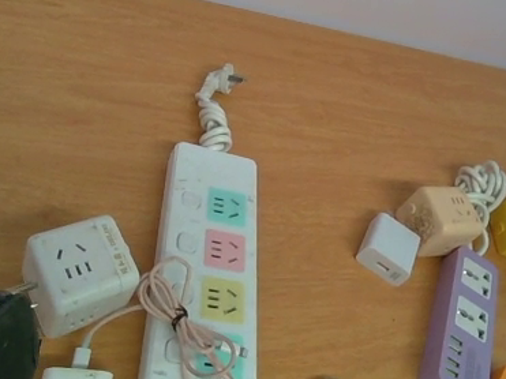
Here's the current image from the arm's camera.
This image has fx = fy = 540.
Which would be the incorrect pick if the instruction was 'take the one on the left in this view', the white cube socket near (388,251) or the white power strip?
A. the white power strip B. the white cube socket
B.
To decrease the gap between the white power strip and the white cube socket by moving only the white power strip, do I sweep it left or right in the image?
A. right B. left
A.
